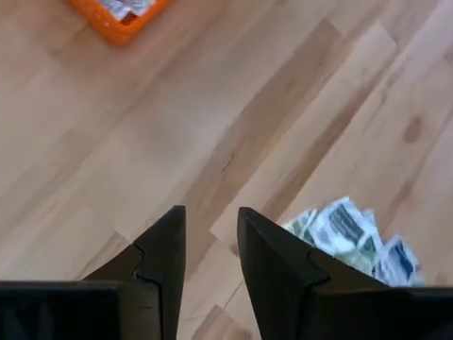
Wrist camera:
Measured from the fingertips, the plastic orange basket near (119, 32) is 161 millimeters away.
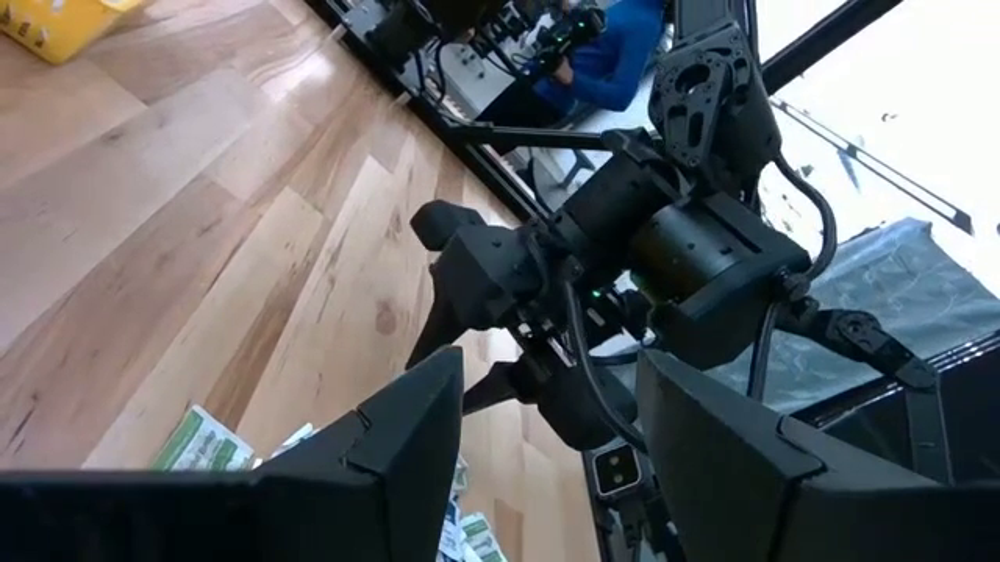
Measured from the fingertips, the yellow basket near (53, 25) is 317 millimeters away.
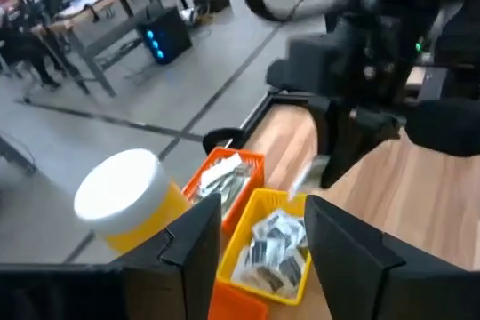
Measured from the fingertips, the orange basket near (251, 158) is 417 millimeters away.
